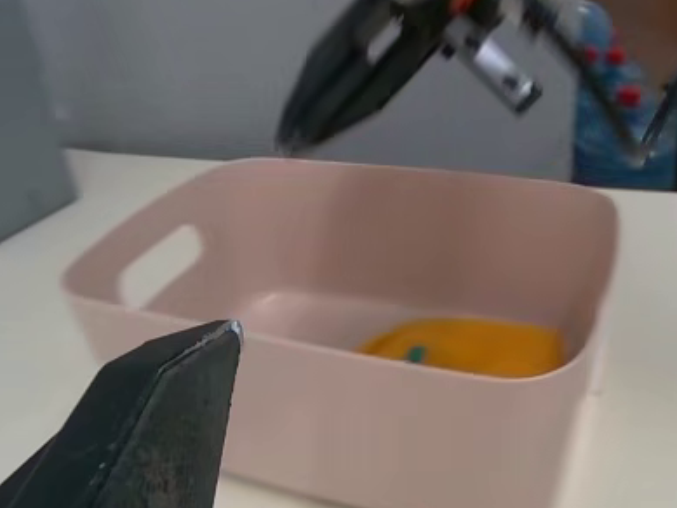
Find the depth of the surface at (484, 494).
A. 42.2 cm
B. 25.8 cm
B.
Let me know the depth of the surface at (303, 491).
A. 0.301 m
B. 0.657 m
A.
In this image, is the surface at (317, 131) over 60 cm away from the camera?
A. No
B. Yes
A.
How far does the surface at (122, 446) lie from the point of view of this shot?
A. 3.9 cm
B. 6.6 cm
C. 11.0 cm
B.
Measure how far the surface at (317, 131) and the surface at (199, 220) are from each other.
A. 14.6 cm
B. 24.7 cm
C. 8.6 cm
A.
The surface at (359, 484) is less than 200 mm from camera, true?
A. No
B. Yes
A.
